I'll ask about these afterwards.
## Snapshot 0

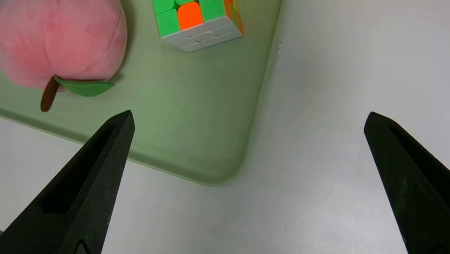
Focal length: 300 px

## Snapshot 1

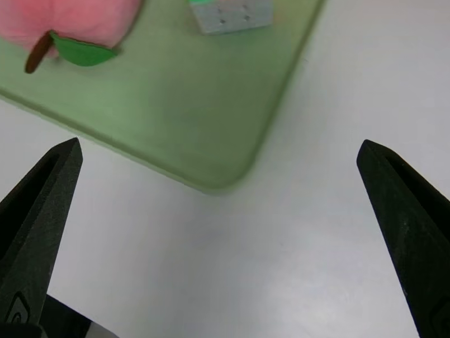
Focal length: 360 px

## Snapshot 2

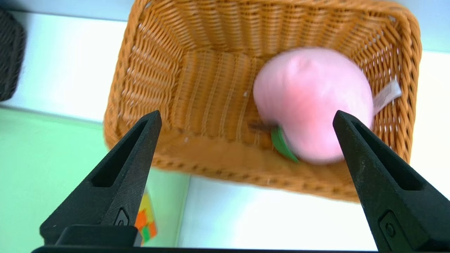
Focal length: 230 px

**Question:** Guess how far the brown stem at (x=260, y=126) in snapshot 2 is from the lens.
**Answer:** 29.9 centimeters or so.

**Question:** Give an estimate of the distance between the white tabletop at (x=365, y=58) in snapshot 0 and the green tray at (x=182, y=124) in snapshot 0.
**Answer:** I get 16.8 centimeters.

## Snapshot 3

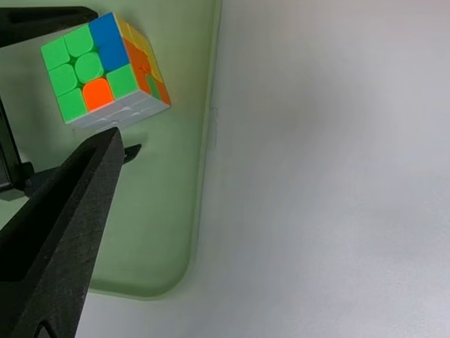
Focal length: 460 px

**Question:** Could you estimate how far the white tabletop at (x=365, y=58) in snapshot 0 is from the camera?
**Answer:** That's 24.7 centimeters.

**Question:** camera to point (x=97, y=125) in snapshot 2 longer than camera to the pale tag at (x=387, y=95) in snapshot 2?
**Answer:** yes

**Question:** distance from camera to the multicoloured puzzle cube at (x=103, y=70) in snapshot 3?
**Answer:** I'd estimate 28.9 centimeters.

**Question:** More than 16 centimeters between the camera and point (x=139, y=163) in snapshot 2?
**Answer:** no

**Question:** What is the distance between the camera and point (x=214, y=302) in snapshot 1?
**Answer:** 28.6 centimeters from the camera.

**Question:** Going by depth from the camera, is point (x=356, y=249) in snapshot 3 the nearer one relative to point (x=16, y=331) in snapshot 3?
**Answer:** no

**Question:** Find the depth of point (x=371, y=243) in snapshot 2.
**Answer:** Approximately 27.0 centimeters.

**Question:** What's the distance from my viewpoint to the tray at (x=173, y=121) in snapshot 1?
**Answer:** About 29.3 centimeters from the camera.

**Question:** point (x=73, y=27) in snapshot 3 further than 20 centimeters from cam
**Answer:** yes

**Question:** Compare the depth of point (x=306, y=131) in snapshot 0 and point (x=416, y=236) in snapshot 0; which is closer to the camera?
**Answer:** Point (x=416, y=236) in snapshot 0 is nearer the lens.

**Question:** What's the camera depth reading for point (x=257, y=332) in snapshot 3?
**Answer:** 31.3 centimeters, roughly.

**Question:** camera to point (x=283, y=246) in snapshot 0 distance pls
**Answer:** 26.7 centimeters or so.

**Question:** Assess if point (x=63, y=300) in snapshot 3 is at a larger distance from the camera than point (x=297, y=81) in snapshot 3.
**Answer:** no

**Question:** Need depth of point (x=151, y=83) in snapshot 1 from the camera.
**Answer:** That's 29.6 centimeters.

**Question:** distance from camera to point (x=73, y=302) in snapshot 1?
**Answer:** About 30.0 centimeters from the camera.

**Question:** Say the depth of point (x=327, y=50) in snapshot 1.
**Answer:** It's roughly 28.3 centimeters from the lens.

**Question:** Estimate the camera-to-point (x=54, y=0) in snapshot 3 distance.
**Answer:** Looks like 36.8 centimeters.

